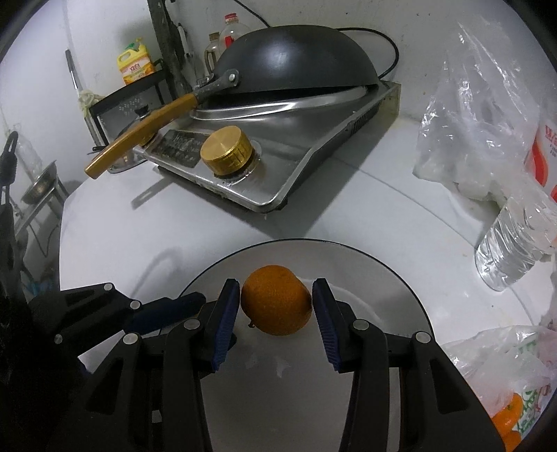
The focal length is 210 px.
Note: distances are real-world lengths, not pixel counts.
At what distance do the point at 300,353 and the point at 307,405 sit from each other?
0.124 feet

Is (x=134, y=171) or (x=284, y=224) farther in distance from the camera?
(x=134, y=171)

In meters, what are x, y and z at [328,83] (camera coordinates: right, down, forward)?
(0.068, -0.184, 0.225)

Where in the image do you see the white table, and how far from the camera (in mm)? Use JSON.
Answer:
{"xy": [348, 209], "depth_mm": 212}

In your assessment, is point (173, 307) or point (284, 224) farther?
point (284, 224)

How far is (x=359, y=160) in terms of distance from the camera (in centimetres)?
26.8

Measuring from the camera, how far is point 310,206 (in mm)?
223

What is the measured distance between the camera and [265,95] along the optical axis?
0.23m

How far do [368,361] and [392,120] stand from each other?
45.3 centimetres

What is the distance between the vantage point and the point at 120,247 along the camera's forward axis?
23.1cm

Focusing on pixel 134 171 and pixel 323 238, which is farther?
pixel 134 171

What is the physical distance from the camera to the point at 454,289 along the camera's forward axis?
13.2 centimetres

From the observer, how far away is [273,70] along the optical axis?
22.1cm

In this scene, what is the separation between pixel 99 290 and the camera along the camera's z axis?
0.10 metres

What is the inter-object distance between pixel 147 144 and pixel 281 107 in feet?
0.71

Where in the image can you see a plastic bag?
(497,363)

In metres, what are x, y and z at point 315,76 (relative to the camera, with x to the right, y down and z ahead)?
(0.051, -0.192, 0.220)

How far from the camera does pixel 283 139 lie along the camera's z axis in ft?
0.56

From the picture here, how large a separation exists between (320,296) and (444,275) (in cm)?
13.4
